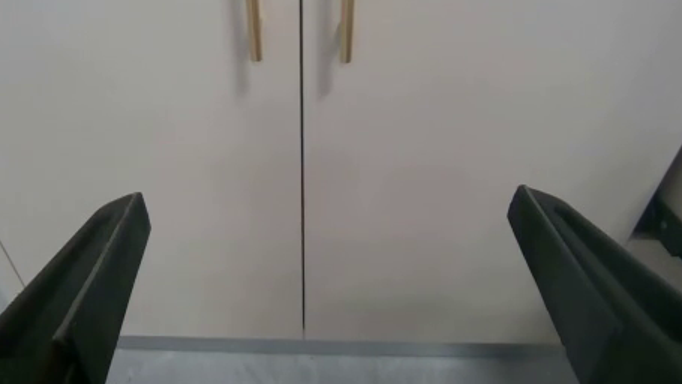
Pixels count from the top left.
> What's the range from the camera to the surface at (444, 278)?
71.2 centimeters.
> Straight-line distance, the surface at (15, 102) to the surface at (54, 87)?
5.2 centimeters.
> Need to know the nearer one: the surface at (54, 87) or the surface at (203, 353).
The surface at (54, 87).
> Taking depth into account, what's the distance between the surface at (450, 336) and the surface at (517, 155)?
35.6 centimeters.
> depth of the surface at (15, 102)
50.7 centimeters.
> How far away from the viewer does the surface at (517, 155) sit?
58.2 centimeters.
